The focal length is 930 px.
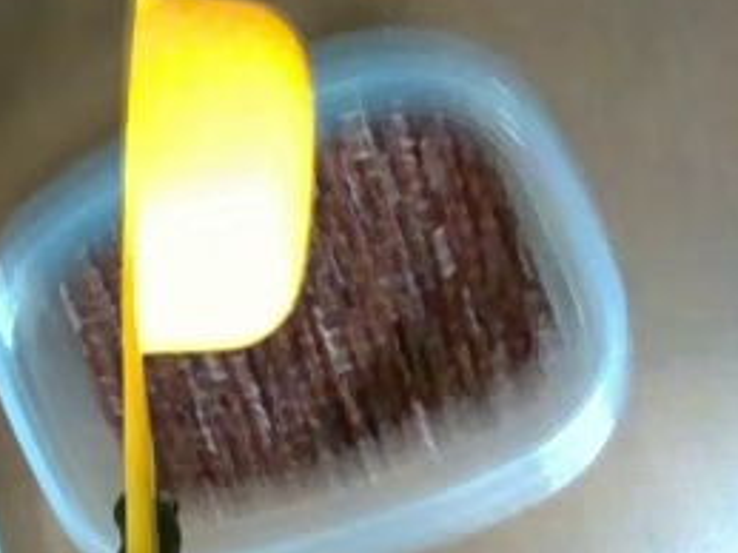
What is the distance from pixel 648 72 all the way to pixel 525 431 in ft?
0.370

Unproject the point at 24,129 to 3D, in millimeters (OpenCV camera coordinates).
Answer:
(-120, -52, 309)

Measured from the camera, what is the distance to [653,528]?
31.7 centimetres

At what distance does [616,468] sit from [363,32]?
6.31 inches

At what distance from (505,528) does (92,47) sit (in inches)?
8.36

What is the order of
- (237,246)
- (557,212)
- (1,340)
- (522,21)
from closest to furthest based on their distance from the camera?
(237,246)
(1,340)
(557,212)
(522,21)

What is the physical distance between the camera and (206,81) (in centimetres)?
14.4

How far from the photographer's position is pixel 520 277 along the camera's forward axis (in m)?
0.272

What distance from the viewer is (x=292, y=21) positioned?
30.2 centimetres

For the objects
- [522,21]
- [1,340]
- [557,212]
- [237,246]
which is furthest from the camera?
[522,21]

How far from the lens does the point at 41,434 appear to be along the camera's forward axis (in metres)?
0.254

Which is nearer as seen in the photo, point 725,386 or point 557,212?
point 557,212

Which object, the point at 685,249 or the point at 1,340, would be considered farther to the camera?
the point at 685,249

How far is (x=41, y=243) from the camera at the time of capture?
10.29 inches

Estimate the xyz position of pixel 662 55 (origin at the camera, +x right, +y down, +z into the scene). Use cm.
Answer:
(8.3, -6.5, 30.0)

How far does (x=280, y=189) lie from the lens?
14.8 cm

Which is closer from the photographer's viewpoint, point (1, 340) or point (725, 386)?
point (1, 340)

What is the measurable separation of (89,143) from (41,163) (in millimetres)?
19

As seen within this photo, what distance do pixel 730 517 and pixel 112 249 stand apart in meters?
0.210

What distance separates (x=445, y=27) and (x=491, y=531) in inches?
6.45

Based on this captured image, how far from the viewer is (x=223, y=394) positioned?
278 mm

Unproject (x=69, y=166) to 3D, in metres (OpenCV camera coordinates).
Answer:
(-0.103, -0.038, 0.310)

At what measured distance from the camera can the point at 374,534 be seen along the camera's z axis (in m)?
0.315
